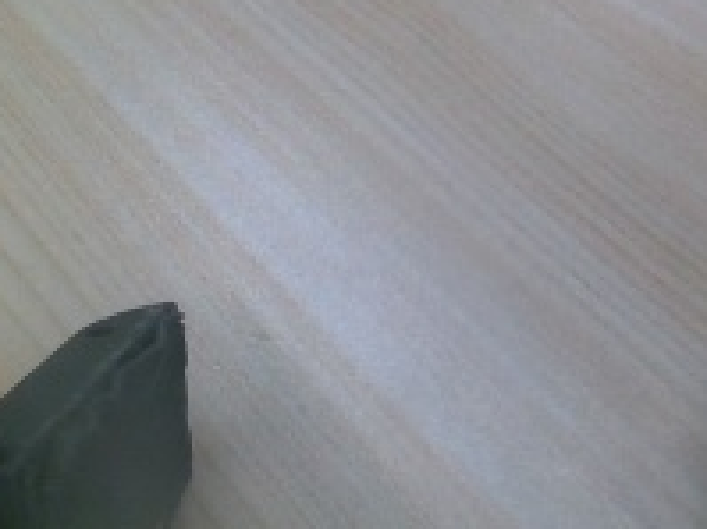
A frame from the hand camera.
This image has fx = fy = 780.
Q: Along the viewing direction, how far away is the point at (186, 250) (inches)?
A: 4.8 in
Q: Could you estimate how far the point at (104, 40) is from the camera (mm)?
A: 148 mm
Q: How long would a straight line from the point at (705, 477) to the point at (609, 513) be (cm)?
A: 1.4 cm
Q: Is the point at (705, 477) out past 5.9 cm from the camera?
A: yes
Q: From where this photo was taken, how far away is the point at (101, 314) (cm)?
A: 11.8 cm
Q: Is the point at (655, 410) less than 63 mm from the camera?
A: no
